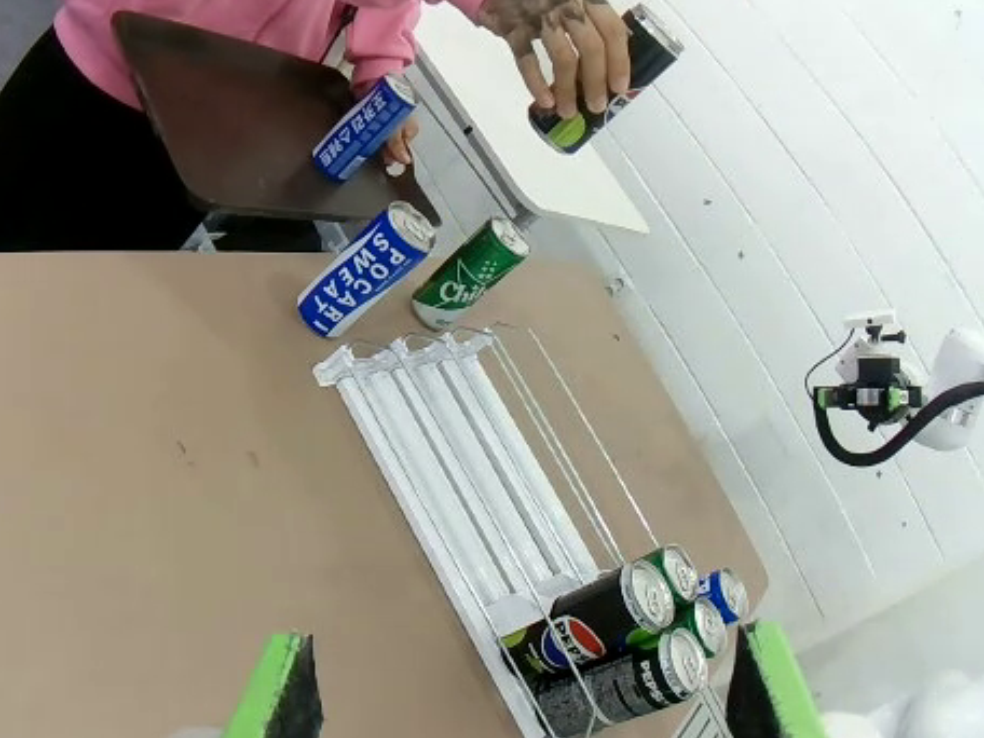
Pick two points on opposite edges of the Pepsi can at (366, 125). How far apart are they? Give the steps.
Physical size ≈ 13.3 cm
Edges: (323, 172), (407, 82)
Size in pixels = √((407 - 323)² + (172 - 82)²) = 123 px
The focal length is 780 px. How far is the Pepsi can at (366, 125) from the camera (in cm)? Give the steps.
Distance from the camera = focal length · physical size / size in pixels = 780 · 13.3 / 123 = 84.3 cm
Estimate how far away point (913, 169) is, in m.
1.572
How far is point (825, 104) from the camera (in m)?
1.683
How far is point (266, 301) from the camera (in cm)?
65.1
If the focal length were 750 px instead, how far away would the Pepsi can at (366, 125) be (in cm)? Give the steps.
Distance from the camera = focal length · physical size / size in pixels = 750 · 13.3 / 123 = 81.1 cm
